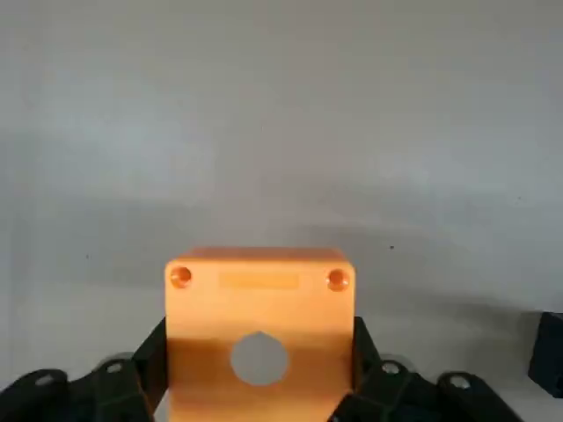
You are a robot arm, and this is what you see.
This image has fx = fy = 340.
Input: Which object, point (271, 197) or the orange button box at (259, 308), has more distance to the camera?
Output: Point (271, 197).
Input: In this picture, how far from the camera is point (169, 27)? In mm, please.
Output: 310mm.
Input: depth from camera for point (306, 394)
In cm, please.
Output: 12.7cm.
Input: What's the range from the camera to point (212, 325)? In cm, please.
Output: 12.6cm.
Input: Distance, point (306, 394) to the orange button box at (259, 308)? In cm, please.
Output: 3.7cm.
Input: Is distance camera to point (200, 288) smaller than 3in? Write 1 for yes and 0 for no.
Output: 0
